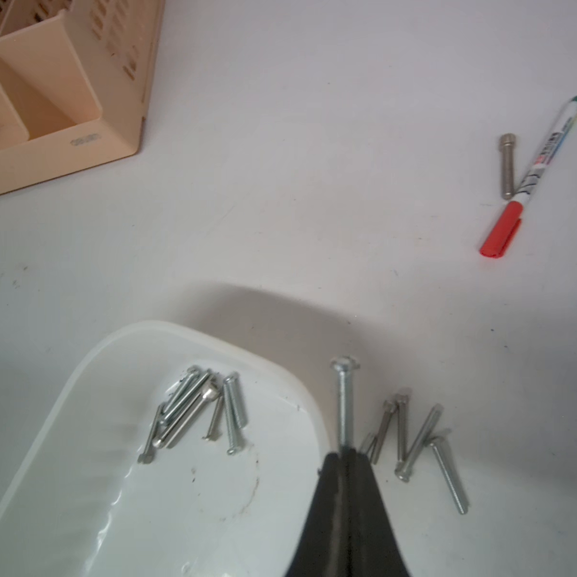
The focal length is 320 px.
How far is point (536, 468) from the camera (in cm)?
17.8
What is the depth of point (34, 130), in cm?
31.8
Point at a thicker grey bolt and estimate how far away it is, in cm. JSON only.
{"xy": [508, 141], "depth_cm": 24.5}
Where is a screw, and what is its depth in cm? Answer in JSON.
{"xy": [402, 471], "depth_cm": 18.7}
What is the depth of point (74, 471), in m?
0.20
